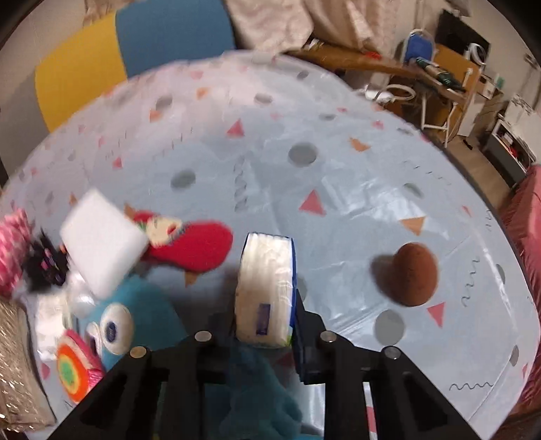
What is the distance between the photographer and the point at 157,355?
6.2 cm

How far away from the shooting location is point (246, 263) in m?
0.100

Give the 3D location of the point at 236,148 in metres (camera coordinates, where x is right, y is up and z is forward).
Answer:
(-0.040, 0.086, 0.244)

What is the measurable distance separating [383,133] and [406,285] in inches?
9.69

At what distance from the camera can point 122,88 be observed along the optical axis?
421 millimetres

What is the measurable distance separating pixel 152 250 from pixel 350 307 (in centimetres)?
16.2

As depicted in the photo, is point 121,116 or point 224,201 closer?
point 224,201

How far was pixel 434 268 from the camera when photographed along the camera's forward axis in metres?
0.129

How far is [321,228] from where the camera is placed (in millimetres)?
194

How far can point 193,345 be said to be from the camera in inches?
2.65

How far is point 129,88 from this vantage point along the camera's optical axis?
0.404m

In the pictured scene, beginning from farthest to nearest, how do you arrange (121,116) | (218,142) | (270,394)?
(121,116)
(218,142)
(270,394)

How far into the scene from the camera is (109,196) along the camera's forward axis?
226mm

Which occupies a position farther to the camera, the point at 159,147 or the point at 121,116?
the point at 121,116

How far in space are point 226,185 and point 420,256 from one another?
7.62 inches

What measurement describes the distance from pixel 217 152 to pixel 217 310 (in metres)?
0.179

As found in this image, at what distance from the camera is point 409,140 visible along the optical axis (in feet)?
0.919

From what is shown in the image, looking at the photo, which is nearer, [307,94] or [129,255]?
[129,255]

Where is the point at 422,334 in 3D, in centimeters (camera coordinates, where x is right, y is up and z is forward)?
(13.6, -9.7, 13.4)

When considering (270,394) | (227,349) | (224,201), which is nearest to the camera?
(227,349)

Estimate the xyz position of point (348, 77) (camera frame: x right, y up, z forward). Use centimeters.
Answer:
(29.6, 54.8, 65.4)

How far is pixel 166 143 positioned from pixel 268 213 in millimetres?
183

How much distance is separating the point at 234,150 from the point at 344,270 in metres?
0.178
